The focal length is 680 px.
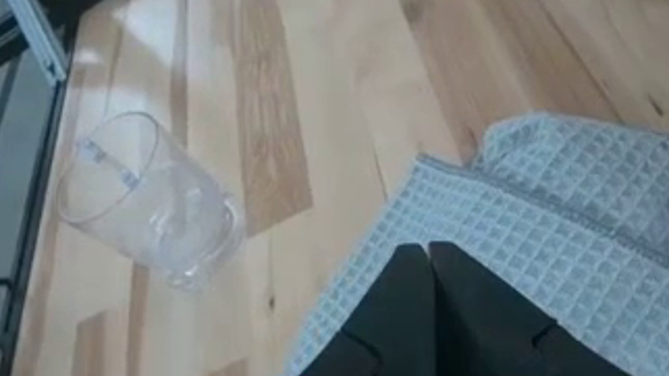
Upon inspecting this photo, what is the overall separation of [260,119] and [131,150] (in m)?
0.10

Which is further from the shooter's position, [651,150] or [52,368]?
[52,368]

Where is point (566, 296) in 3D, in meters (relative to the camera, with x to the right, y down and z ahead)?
(0.086, 0.040, 0.249)

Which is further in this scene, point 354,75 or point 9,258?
point 9,258

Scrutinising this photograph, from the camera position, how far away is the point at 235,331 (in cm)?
36.4

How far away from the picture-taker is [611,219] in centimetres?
25.9

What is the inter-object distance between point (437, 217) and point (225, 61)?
276 millimetres

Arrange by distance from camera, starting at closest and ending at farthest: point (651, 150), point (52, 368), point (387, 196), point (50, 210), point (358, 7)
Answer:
point (651, 150) < point (387, 196) < point (52, 368) < point (358, 7) < point (50, 210)

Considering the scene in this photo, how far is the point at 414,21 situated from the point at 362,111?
0.240 ft

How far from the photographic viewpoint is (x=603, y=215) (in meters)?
0.26

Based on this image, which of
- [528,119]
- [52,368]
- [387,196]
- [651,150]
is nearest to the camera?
[651,150]

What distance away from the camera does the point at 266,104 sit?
46.4cm

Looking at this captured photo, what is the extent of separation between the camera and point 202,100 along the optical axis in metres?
0.51

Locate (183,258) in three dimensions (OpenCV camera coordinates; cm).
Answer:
(-8.7, 4.1, 39.6)

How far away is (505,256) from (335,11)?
0.902 ft

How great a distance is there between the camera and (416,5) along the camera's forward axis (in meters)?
0.44

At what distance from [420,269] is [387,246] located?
230 millimetres

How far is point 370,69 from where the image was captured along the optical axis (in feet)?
1.40

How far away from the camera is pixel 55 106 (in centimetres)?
63.3

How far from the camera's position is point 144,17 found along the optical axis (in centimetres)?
64.2

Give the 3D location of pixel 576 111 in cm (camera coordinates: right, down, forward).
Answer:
(12.0, -3.8, 33.0)

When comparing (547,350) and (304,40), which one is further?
(304,40)
